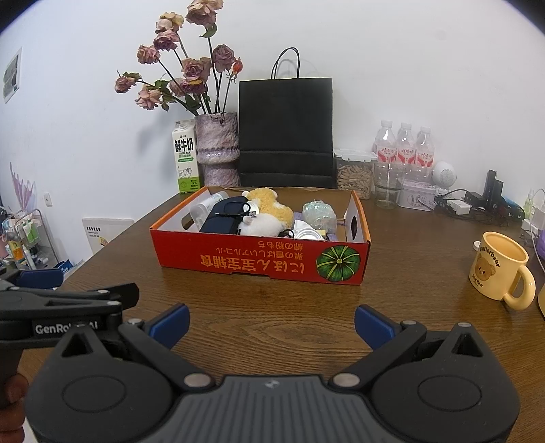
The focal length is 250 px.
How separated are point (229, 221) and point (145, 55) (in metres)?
0.543

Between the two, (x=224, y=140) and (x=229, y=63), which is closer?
(x=229, y=63)

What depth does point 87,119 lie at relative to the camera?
31.50 inches

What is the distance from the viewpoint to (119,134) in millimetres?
815

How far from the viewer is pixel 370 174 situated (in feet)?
2.030

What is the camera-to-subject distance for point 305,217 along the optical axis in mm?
451

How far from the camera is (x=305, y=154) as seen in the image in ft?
2.051

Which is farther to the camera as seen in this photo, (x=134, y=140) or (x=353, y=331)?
(x=134, y=140)

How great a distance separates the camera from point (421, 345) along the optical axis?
74 mm

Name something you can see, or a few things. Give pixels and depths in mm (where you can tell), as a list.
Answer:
- navy pouch (220, 222): 403 mm
- yellow-and-white plush toy (269, 215): 430 mm
- yellow bear mug (499, 271)
- red cardboard box (259, 262): 353 mm

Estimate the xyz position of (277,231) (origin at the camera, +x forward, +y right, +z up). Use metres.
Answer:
(0.425, 0.007, 0.024)

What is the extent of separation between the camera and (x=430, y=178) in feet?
2.062

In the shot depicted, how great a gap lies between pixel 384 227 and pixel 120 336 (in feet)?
1.730

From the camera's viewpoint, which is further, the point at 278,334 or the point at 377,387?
the point at 278,334

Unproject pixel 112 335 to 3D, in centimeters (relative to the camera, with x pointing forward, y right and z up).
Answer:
(7.6, -6.0, -3.3)

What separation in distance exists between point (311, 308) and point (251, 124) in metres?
0.517

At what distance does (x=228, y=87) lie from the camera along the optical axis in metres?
0.656

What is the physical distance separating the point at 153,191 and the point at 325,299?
854 mm
